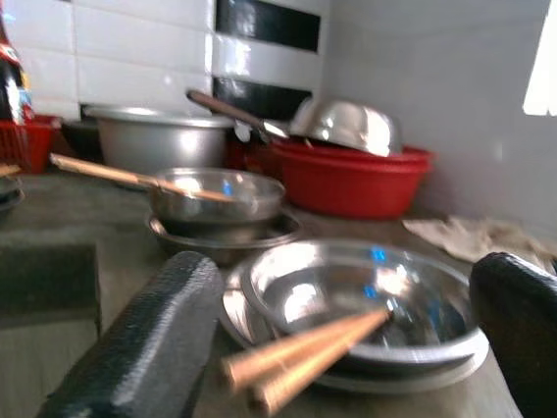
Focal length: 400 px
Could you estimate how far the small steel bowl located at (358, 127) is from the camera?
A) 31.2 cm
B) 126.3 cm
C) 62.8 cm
C

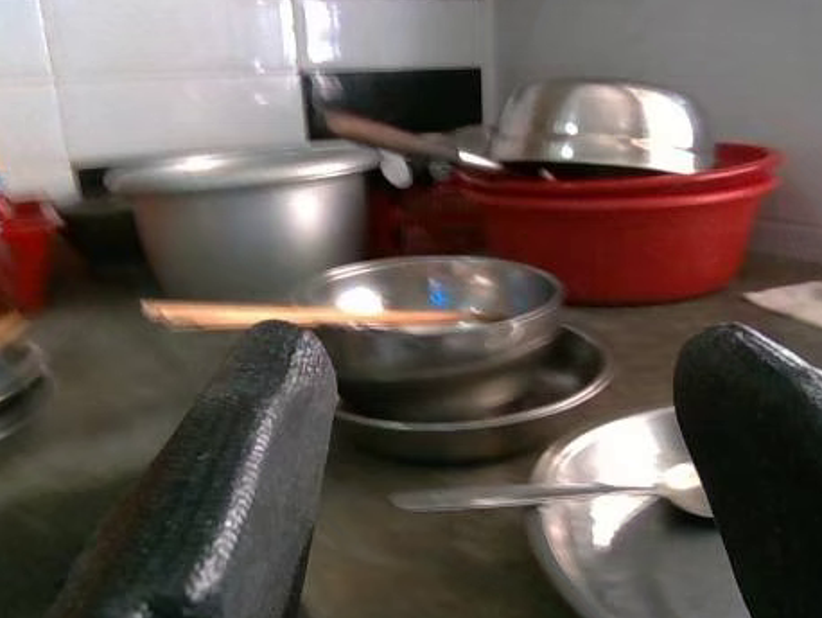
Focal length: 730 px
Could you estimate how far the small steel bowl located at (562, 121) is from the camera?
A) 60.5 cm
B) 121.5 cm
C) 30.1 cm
A

